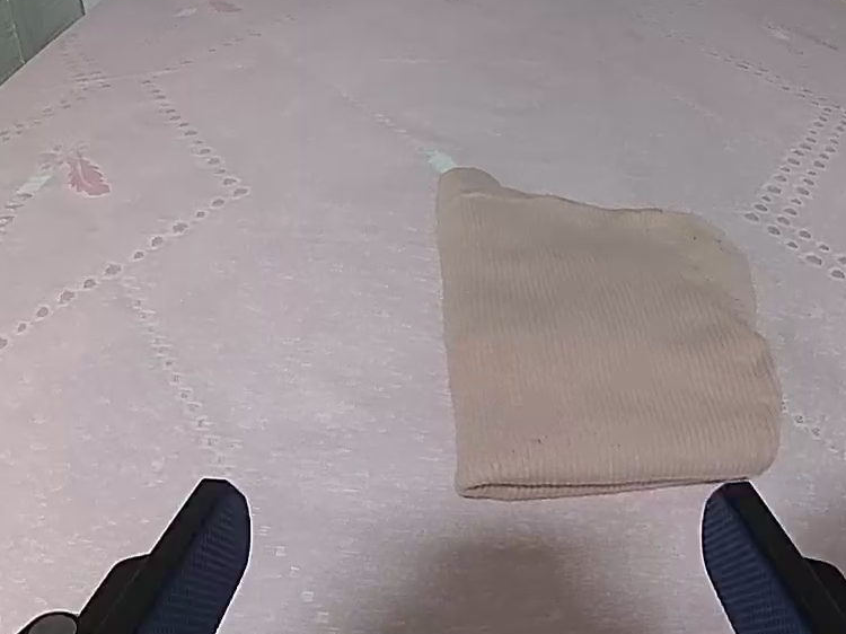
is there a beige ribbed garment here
Yes
